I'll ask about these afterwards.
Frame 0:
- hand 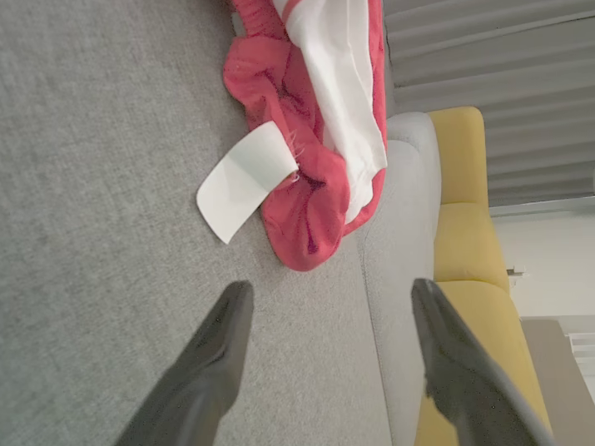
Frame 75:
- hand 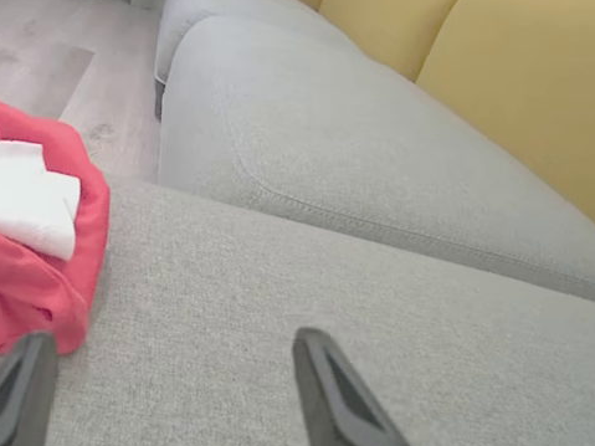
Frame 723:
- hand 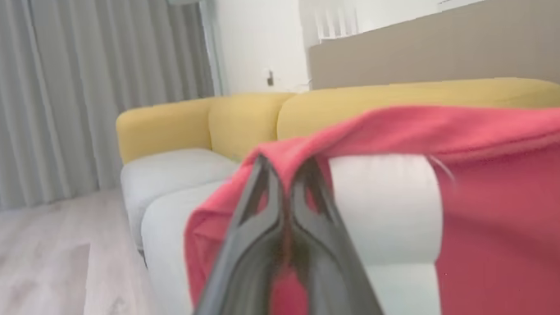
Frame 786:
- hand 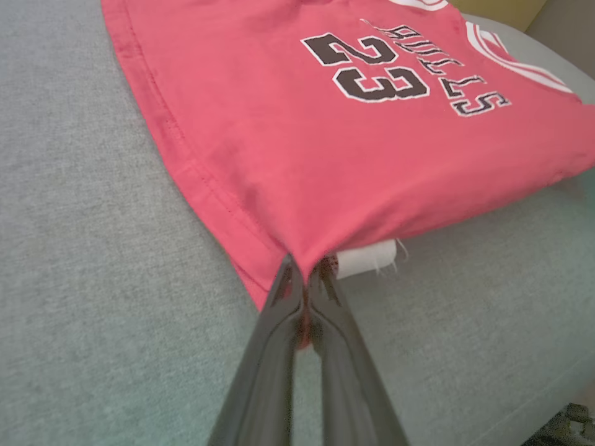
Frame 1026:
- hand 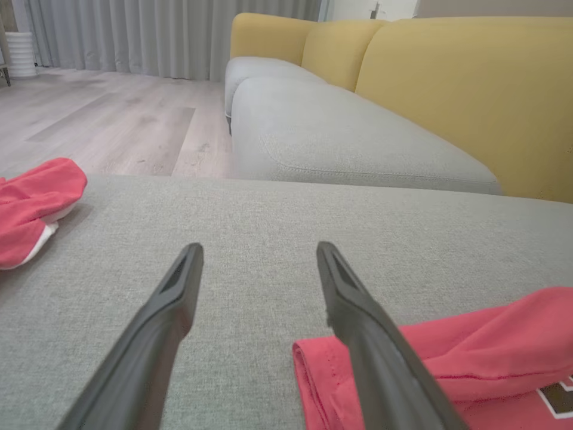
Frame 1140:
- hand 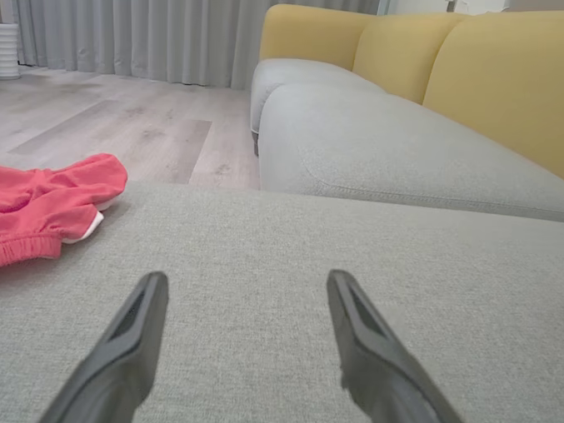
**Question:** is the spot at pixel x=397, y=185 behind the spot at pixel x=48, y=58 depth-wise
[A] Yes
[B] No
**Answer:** [B] No

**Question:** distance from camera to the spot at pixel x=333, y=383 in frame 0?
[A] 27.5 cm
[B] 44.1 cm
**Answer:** [A] 27.5 cm

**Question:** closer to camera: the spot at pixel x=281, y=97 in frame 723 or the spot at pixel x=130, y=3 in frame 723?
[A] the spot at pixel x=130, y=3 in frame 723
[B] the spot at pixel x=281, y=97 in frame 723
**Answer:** [B] the spot at pixel x=281, y=97 in frame 723

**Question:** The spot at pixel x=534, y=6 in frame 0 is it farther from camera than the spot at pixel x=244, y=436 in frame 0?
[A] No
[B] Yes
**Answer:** [B] Yes

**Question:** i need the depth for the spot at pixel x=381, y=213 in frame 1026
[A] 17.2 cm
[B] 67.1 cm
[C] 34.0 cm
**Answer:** [C] 34.0 cm

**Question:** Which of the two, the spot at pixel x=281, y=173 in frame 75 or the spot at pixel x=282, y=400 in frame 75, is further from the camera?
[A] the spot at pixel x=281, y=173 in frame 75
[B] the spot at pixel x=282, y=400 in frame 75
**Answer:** [A] the spot at pixel x=281, y=173 in frame 75

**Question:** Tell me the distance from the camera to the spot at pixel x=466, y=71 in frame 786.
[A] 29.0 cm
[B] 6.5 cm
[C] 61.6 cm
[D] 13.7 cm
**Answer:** [A] 29.0 cm

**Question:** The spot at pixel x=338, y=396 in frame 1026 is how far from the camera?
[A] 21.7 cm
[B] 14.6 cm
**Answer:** [B] 14.6 cm

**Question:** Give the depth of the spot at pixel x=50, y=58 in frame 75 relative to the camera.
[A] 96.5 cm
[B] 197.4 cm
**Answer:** [B] 197.4 cm

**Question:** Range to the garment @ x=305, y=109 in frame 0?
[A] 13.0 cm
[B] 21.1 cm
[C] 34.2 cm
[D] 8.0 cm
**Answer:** [B] 21.1 cm

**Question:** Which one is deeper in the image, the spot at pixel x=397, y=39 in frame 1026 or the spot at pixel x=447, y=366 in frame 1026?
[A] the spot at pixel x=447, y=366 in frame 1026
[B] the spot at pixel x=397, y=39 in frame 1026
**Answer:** [B] the spot at pixel x=397, y=39 in frame 1026

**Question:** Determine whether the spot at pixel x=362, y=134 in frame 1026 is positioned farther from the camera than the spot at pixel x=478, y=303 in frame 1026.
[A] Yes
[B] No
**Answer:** [A] Yes

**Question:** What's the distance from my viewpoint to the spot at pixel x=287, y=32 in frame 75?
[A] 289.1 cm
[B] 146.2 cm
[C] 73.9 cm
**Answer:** [B] 146.2 cm

